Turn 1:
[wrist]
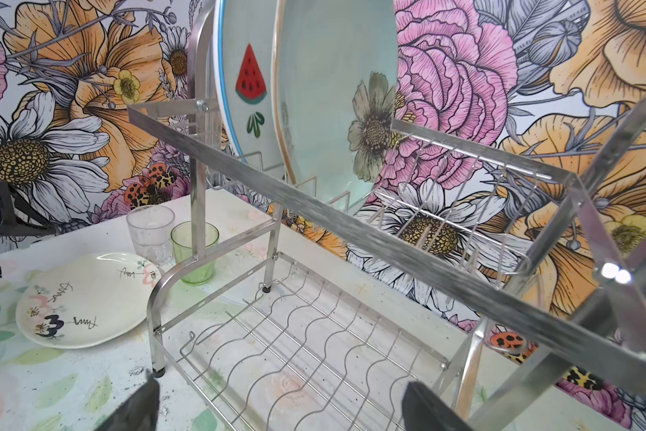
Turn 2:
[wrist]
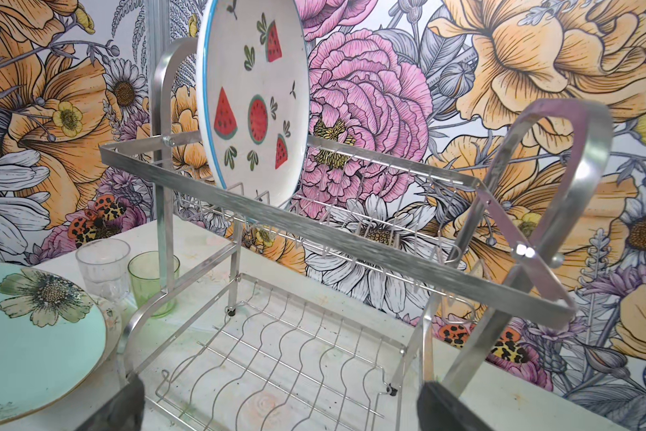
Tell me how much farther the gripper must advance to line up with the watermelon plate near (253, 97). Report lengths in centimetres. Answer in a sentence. Looking down the gripper's axis, the fingertips are behind the watermelon plate near (253, 97) by 22.5 cm.
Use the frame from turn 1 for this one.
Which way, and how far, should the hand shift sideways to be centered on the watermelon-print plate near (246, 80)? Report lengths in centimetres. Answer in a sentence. Lining my fingers up with the watermelon-print plate near (246, 80) takes a sideways move of 2.2 cm to the left.
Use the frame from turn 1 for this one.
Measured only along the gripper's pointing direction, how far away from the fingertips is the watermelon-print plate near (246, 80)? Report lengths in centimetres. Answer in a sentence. For the fingertips to be even with the watermelon-print plate near (246, 80), the arm must advance 16.5 cm.
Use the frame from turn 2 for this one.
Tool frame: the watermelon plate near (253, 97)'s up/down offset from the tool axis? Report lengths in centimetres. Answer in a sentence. In the wrist camera image, the vertical offset of the watermelon plate near (253, 97) from the gripper's pointing line is 7.8 cm up.
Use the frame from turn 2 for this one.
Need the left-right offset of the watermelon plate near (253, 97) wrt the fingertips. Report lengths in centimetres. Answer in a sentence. The left/right displacement of the watermelon plate near (253, 97) relative to the tool tip is 2.3 cm to the left.
